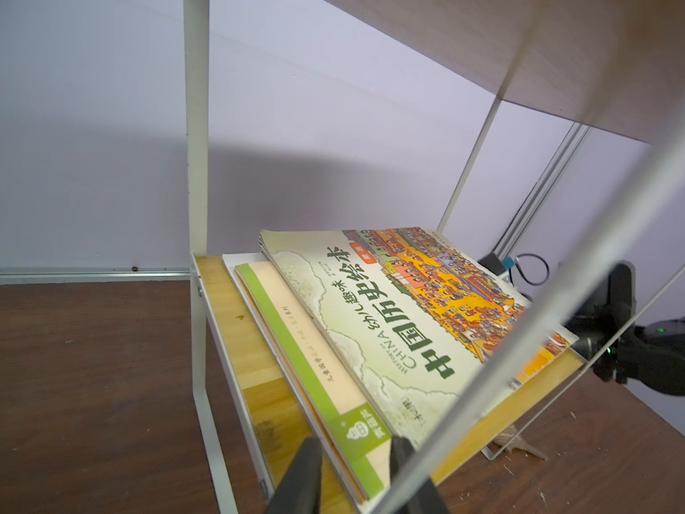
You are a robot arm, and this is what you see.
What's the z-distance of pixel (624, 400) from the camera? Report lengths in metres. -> approximately 0.482 m
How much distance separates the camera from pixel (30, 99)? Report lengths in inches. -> approximately 11.7 in
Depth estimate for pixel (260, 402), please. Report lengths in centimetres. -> approximately 14.7 cm
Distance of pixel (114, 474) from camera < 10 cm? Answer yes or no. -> no
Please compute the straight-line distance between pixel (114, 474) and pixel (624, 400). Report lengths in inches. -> approximately 28.2 in
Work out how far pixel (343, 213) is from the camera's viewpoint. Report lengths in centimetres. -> approximately 55.0 cm
